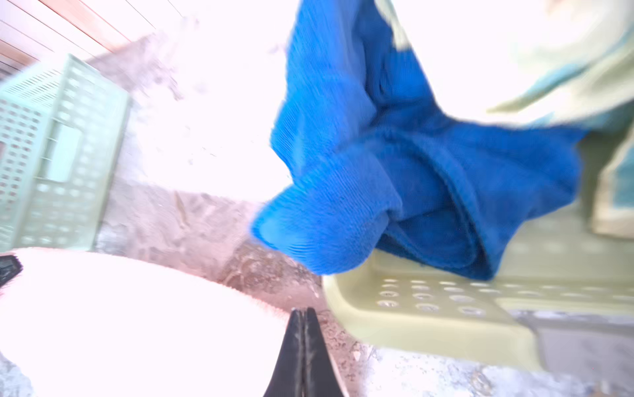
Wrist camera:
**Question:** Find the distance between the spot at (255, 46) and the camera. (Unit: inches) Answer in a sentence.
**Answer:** That's 10.2 inches.

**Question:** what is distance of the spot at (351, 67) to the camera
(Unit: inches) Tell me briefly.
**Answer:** Estimated at 4.7 inches.

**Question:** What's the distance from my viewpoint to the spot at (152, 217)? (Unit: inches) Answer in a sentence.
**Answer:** Its depth is about 11.2 inches.

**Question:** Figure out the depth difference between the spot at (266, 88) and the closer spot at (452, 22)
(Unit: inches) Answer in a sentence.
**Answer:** The spot at (266, 88) sits 5.3 inches further back.

